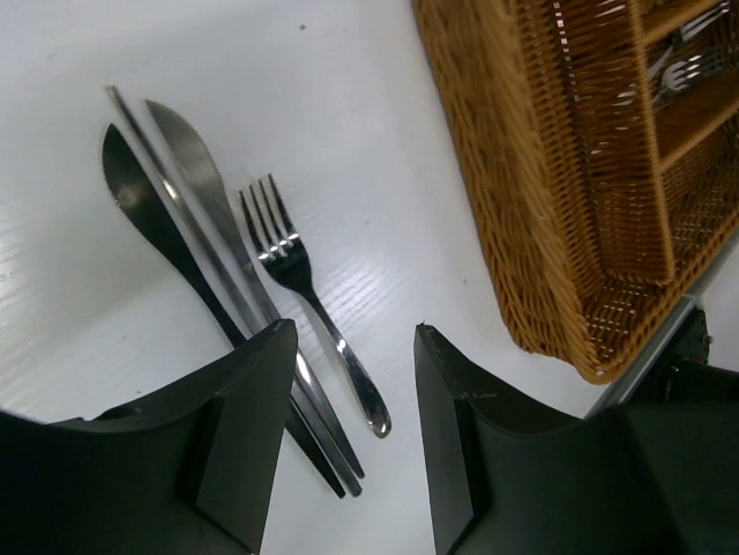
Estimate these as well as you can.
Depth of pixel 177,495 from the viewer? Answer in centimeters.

Looks like 6.3cm.

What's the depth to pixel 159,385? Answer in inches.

Pixel 159,385 sits about 7.6in away.

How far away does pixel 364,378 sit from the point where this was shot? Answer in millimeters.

Looks like 253mm.

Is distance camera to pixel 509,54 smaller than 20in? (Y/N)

Y

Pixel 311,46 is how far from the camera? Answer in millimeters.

Depth: 216mm.

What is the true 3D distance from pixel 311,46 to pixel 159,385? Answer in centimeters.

I get 17.0cm.

